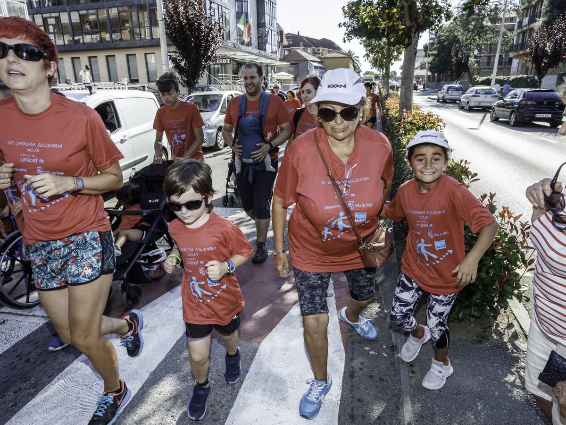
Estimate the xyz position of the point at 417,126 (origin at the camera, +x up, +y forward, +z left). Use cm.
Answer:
(158, 714, -248)

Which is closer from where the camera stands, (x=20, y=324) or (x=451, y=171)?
(x=20, y=324)

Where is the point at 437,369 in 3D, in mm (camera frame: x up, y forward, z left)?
(-1155, 2866, -1141)

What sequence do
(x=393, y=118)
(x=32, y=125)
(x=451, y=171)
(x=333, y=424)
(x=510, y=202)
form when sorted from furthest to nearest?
1. (x=393, y=118)
2. (x=510, y=202)
3. (x=451, y=171)
4. (x=333, y=424)
5. (x=32, y=125)

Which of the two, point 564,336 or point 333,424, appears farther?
point 333,424

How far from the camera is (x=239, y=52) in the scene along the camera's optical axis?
113 feet

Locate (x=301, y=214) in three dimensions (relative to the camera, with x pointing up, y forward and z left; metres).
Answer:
(-0.01, 2.64, -0.13)

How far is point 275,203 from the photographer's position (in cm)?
267

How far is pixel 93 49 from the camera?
33.9m

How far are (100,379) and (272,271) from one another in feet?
7.73

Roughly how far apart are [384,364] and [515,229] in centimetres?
180

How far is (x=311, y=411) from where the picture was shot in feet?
8.54

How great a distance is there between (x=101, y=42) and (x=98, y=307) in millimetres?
37995

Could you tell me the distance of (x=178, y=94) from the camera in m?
5.28

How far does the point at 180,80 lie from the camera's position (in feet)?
73.1

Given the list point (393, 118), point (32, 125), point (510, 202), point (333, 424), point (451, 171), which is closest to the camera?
point (32, 125)

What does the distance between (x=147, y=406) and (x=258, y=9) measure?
53725 mm

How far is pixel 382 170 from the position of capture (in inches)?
98.6

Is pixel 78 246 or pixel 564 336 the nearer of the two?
pixel 564 336

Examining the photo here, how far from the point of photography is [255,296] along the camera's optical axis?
4.32 m

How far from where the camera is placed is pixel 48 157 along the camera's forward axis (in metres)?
2.21

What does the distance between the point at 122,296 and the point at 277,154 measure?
2560 mm

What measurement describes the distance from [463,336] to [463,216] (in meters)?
1.50
